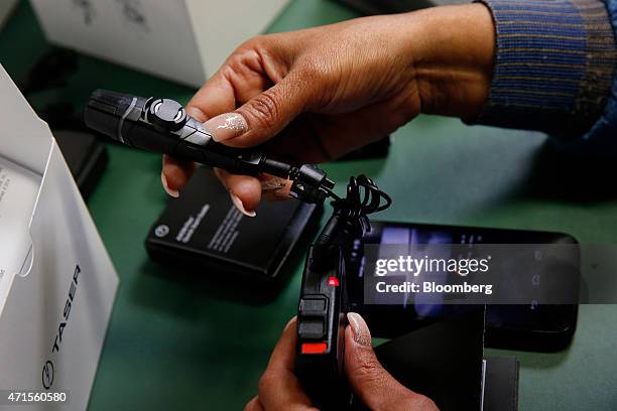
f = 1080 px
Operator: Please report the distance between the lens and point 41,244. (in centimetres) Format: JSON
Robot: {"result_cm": 52.8}
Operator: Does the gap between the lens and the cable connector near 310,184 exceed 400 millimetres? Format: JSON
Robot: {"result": true}
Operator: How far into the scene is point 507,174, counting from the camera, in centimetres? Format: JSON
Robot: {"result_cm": 65.2}
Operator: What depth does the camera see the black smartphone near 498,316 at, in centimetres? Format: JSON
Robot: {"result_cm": 57.1}
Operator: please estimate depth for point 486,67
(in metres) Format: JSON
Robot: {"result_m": 0.633}
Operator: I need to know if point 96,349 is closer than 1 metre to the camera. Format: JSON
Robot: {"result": true}
